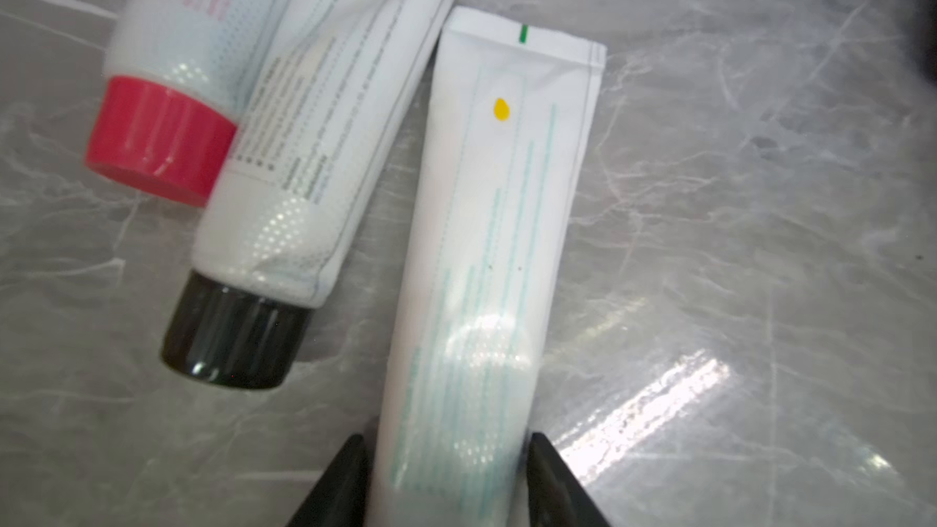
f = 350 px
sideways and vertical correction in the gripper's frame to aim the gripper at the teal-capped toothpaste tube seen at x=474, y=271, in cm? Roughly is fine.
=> right by 1 cm, up by 4 cm
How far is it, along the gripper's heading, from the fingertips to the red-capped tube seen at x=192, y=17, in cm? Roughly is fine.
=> 3 cm
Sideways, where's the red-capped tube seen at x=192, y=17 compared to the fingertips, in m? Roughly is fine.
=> left by 0.06 m
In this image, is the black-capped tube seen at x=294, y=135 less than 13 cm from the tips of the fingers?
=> yes
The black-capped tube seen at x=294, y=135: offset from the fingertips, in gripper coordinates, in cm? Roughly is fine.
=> left by 4 cm, up by 7 cm, forward by 2 cm
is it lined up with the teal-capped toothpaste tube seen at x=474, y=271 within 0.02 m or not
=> no
